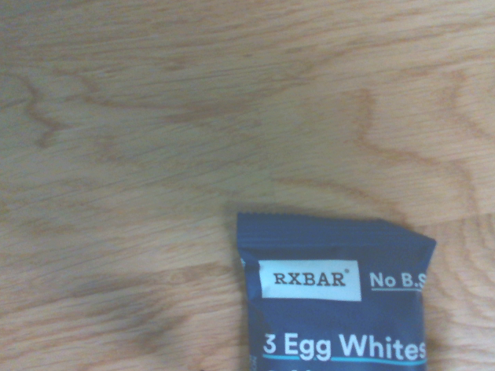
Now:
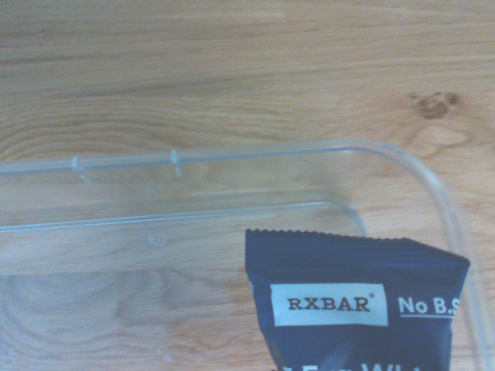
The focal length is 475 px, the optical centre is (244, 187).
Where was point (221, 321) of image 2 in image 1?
out of view
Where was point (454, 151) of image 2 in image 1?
out of view
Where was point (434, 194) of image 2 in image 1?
out of view
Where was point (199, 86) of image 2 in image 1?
out of view
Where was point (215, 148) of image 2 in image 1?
out of view
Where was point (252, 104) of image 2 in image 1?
out of view
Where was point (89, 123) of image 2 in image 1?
out of view
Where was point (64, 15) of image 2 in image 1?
out of view
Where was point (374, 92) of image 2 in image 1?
out of view
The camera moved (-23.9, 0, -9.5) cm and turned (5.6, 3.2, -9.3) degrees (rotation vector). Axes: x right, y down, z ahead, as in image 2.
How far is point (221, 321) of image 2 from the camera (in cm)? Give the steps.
In image 1: out of view, so can't triangulate
Depth by eye ≈ 25.9 cm
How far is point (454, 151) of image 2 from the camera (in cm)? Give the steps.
In image 1: out of view, so can't triangulate
Depth by eye ≈ 28.2 cm
